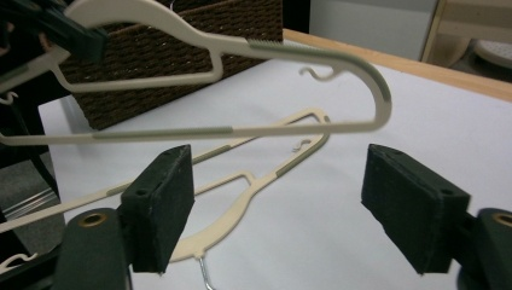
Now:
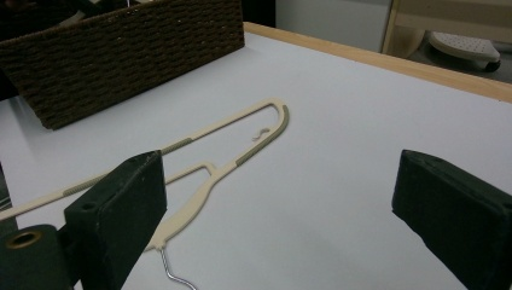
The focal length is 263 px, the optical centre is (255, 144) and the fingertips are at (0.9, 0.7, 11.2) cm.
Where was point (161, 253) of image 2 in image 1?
[200, 262]
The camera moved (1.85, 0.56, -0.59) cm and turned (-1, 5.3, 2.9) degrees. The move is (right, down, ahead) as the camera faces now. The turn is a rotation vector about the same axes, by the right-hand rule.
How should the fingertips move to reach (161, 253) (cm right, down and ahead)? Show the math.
Same point in image 1: (200, 262)
Lens distortion: small
With the camera's turn undone = (200, 262) rotated by (1, -5.3, -2.9) degrees = (181, 262)
Disparity in x = 181 - 161 = 20 px
Pixels from centre = 181 - 255 = -74 px
Depth = (focal length × move right - pixels from centre × move ahead) / disparity = (263 × 1.85 - (-74) × (-0.59)) / 20 = (486.55 - 43.66) / 20 = 442.89 / 20 = 22.1 cm
Right of the camera = (x - centre x) × depth / focal length = (161 - 255) × 22.1 / 263 = -7.9 cm
Down from the camera = (y - centre y) × depth / focal length = (253 - 144) × 22.1 / 263 = 9.2 cm
Offset = (right, down, depth) - fingertips = (-7.9, 9.2, 22.1) - (0.9, 0.7, 11.2) = (-8.8, 8.5, 10.9) cm
Is that point where the fingertips would close? no
